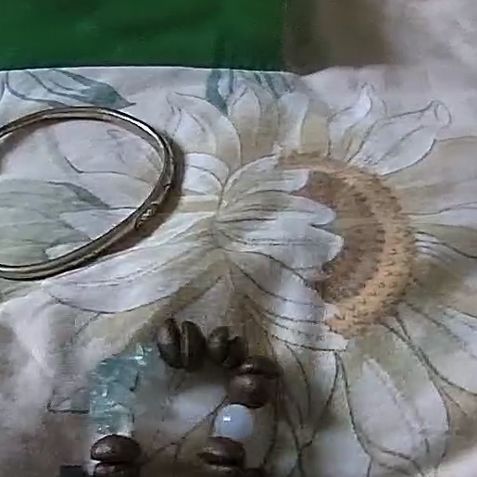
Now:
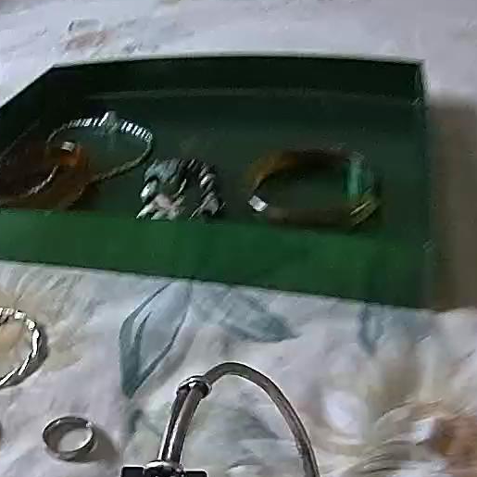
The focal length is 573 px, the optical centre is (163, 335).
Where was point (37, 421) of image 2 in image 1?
out of view
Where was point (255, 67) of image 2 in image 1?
out of view
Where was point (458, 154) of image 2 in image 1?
out of view
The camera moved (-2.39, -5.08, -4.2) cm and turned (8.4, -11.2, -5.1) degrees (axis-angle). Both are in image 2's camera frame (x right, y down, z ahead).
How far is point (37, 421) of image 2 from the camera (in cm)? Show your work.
In image 1: out of view, so can't triangulate
Depth ~ 22.4 cm
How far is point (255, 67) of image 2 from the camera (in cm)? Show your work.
In image 1: out of view, so can't triangulate
Depth ~ 39.0 cm
